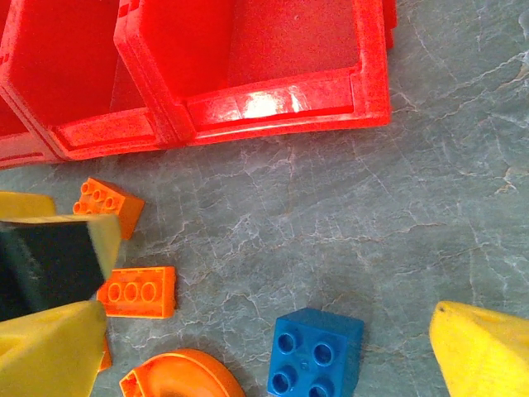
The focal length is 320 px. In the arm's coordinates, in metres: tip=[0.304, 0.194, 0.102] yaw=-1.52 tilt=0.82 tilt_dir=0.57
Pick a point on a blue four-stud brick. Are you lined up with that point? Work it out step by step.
Blue four-stud brick: at (314, 355)
Going straight down, the gripper lands at: (346, 296)
Error right in the image ≈ -0.003 m
Error up in the image ≈ -0.020 m
Image right, in the arm's axes = (cos(yaw), sin(yaw)) = (cos(-1.52), sin(-1.52)) = (0.051, -0.999)
Image up, in the arm's axes = (-sin(yaw), cos(yaw)) = (0.999, 0.051)
Move = error right · image right + error up · image up = -0.003 · (0.051, -0.999) + (-0.020) · (0.999, 0.051) = (-0.020, 0.002) m
Target = tip + move = (0.304, 0.194) + (-0.020, 0.002) = (0.284, 0.196) m
Distance to move = √((-0.020)² + 0.002²) = 0.02010 m
Lined up (within 0.02 m)? 0.02010 ≥ 0.02, so no
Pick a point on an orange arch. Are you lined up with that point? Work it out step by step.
Orange arch: at (183, 376)
Going straight down, the gripper lands at: (346, 296)
Error right in the image ≈ -0.096 m
Error up in the image ≈ -0.047 m
Image right, in the arm's axes = (cos(yaw), sin(yaw)) = (cos(-1.52), sin(-1.52)) = (0.051, -0.999)
Image up, in the arm's axes = (-sin(yaw), cos(yaw)) = (0.999, 0.051)
Move = error right · image right + error up · image up = -0.096 · (0.051, -0.999) + (-0.047) · (0.999, 0.051) = (-0.052, 0.094) m
Target = tip + move = (0.304, 0.194) + (-0.052, 0.094) = (0.252, 0.288) m
Distance to move = √((-0.052)² + 0.094²) = 0.107 m
Lined up (within 0.02 m)? 0.107 ≥ 0.02, so no
